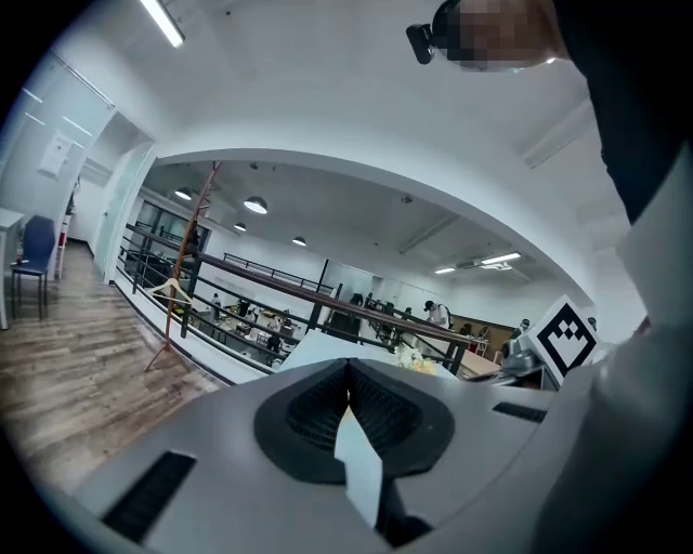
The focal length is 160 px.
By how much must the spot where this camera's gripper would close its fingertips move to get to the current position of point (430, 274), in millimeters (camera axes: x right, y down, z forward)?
(3395, -308, 5979)

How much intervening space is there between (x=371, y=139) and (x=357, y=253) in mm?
4933

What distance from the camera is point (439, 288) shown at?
605.6 cm

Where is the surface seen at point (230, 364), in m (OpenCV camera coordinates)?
(-1.078, 0.787, 1.259)

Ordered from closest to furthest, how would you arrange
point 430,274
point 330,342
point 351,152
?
point 330,342 → point 351,152 → point 430,274

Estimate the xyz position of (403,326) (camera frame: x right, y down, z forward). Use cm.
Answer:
(44.8, 35.1, 119.3)

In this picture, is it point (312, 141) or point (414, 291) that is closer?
point (312, 141)

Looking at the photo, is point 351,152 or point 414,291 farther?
point 414,291

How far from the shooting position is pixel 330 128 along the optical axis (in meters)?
1.25

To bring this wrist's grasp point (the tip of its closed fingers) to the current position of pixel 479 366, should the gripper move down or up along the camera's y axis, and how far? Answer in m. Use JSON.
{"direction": "down", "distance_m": 0.802}

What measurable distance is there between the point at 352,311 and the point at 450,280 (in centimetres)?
653.1

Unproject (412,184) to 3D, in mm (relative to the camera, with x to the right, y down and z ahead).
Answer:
(583, -839, 1248)

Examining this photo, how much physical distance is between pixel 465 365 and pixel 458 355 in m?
0.20

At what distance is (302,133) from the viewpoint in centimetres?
124.9

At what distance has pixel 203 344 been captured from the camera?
131.3 cm

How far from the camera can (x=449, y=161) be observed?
4.026 feet

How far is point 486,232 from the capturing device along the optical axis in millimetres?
3238

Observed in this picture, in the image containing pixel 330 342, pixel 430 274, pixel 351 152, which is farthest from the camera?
pixel 430 274

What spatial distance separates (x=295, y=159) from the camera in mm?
1331

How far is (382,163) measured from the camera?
3.965 feet

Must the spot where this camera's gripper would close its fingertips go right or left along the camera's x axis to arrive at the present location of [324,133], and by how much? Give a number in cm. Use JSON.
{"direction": "left", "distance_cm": 20.4}

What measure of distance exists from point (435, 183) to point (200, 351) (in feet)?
8.77

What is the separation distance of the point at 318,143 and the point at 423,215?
355.9cm

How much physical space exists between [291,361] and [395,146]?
1.82 m

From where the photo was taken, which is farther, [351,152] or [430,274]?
[430,274]

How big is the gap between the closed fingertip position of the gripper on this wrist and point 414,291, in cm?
660.5

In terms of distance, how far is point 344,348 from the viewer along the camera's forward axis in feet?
3.05
